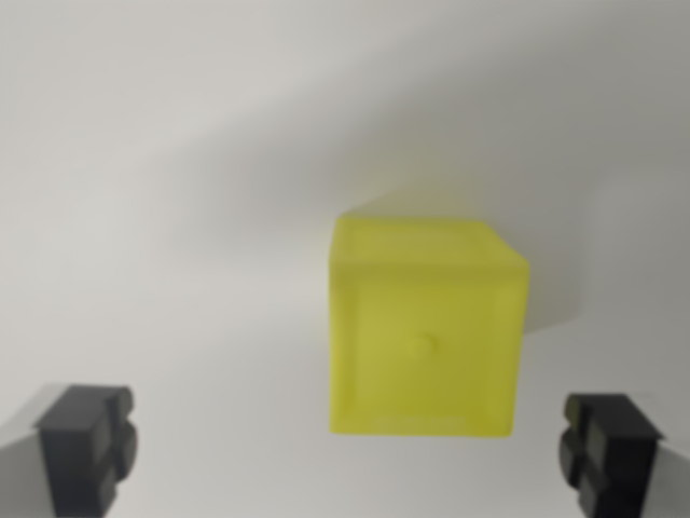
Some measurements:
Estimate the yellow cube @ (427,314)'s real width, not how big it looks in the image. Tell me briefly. The yellow cube @ (427,314): about 5.0 centimeters.
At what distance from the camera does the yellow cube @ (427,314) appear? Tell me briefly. Somewhere near 14.4 centimeters.
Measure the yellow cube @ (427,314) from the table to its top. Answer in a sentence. Its top is 5.4 centimeters up.
